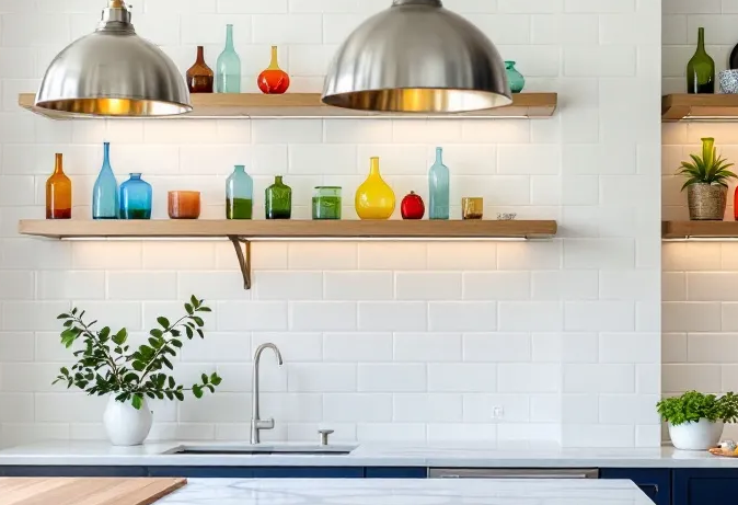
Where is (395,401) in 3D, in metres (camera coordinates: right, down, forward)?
(0.11, 0.61, 4.91)

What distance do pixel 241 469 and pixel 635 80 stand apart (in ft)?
7.01

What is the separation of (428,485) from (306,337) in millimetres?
1916

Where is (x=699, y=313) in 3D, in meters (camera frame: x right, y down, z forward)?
(1.36, 0.25, 4.90)

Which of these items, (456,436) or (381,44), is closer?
(381,44)

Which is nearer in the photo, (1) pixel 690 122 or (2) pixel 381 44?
(2) pixel 381 44

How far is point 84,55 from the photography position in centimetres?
282

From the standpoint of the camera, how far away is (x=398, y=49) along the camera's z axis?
2419 millimetres

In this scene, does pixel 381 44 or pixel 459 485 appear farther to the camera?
pixel 459 485

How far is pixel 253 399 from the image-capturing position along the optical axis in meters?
4.90

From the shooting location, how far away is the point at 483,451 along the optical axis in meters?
4.46

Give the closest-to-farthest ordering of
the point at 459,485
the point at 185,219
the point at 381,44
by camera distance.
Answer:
1. the point at 381,44
2. the point at 459,485
3. the point at 185,219

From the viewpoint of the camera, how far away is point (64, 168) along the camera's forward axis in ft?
16.4

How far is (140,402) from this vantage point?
467 cm

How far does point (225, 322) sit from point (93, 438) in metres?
0.72

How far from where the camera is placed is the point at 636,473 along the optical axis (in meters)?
4.29

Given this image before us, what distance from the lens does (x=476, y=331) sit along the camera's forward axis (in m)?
4.90

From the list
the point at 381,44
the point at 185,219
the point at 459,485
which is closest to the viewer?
the point at 381,44

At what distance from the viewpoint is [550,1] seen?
4899 mm

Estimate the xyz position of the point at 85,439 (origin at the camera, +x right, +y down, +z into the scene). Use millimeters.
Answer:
(-1164, 771, 4957)

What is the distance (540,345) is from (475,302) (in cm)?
32

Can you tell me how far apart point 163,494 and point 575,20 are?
2.72m

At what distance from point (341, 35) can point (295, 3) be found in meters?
0.23
